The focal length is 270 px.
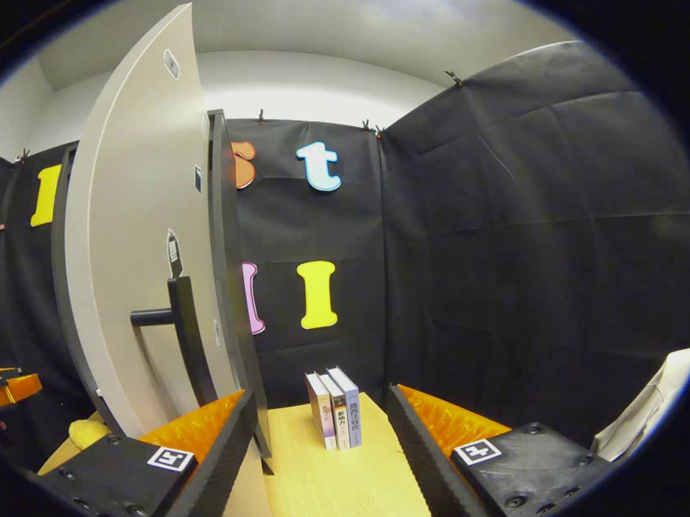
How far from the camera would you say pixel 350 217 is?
105.2cm

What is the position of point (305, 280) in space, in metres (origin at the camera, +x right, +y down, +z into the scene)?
(-0.147, 0.090, 0.967)

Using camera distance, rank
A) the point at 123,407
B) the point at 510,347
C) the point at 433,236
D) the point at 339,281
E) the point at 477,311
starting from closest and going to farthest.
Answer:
the point at 123,407, the point at 510,347, the point at 477,311, the point at 433,236, the point at 339,281

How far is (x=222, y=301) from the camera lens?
36.4cm

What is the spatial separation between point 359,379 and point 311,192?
0.902 metres

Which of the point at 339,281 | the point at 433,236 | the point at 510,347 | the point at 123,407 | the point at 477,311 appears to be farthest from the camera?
the point at 339,281

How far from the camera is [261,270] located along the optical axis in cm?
90.6

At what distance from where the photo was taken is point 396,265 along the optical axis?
1045mm

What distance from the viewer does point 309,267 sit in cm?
97.5

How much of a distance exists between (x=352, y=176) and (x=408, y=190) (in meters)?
0.249

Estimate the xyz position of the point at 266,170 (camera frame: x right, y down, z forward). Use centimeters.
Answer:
(-29.0, -38.3, 92.4)

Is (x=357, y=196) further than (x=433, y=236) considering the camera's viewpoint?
Yes

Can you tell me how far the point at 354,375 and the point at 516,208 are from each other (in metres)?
0.926

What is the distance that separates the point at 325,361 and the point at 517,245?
82.9 cm

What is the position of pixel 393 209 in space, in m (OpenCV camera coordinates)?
(0.198, -0.226, 1.055)

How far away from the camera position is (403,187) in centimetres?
100.1

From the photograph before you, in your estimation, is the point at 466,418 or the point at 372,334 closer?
the point at 466,418

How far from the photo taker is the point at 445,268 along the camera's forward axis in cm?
81.7

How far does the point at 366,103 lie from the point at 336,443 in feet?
5.251

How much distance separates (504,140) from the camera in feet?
1.858

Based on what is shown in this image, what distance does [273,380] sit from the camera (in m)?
0.904

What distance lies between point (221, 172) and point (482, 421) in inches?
18.28
